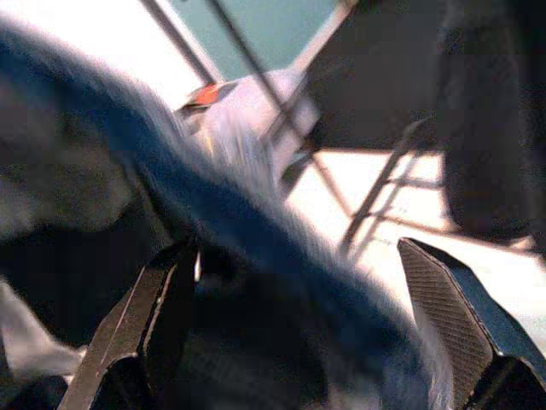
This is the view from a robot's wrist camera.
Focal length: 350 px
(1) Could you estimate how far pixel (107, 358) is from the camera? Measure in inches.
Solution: approx. 2.7 inches
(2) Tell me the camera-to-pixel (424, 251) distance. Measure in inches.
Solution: approx. 3.9 inches
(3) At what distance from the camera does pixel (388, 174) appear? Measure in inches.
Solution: approx. 34.6 inches
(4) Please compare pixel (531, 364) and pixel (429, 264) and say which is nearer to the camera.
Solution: pixel (531, 364)
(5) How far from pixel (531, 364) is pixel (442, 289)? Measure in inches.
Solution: approx. 1.0 inches
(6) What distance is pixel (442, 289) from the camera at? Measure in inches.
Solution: approx. 3.5 inches
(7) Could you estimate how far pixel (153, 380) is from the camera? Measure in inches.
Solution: approx. 2.8 inches
